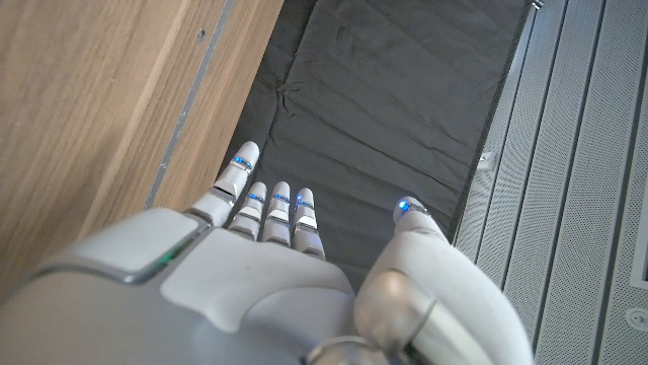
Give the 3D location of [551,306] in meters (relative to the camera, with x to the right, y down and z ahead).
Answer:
(1.110, 0.526, 1.074)

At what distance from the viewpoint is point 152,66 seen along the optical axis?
0.629ft

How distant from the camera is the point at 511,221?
4.501 ft

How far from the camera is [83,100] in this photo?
0.468 ft

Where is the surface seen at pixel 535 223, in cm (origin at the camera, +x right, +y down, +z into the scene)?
(120.7, 18.4, 125.5)

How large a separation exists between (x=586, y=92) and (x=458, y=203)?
114.9 cm

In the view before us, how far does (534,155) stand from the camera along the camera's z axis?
1.385 m

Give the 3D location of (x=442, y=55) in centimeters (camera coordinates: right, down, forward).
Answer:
(45.3, -45.0, 82.3)

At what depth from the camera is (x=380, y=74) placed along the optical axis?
2.521ft

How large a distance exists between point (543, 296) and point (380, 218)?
103.8 cm

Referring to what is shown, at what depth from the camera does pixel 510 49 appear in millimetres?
886

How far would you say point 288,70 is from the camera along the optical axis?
660mm

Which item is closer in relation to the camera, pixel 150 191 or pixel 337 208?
pixel 150 191

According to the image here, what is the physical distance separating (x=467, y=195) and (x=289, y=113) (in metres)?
0.738

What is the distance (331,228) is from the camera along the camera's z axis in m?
0.724

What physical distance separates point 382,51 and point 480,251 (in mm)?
1391

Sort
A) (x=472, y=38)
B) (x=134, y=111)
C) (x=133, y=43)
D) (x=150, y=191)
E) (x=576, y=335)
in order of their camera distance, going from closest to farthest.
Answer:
(x=133, y=43), (x=134, y=111), (x=150, y=191), (x=472, y=38), (x=576, y=335)

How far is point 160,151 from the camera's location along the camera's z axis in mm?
251

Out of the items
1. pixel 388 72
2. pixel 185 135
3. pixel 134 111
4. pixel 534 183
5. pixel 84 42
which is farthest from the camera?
pixel 534 183

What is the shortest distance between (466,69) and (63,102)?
3.509ft

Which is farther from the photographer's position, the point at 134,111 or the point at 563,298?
the point at 563,298

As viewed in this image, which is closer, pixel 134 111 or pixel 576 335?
pixel 134 111

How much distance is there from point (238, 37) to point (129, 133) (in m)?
0.243
